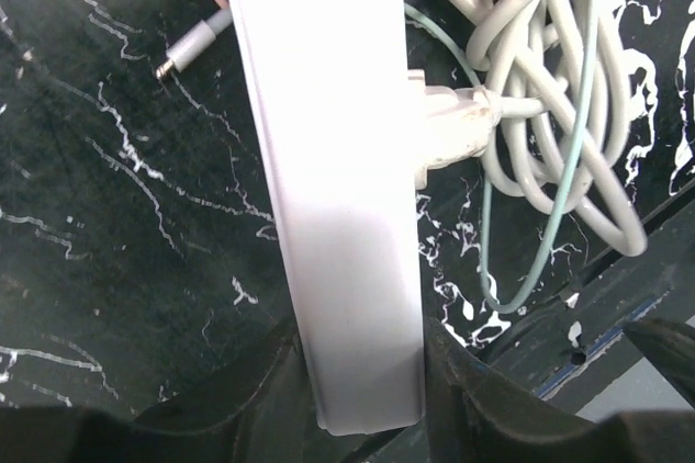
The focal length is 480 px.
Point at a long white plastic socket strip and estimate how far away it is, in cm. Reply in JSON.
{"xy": [325, 65], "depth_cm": 8.5}
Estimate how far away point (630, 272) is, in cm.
32.3
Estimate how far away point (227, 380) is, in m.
0.09
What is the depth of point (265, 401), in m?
0.08
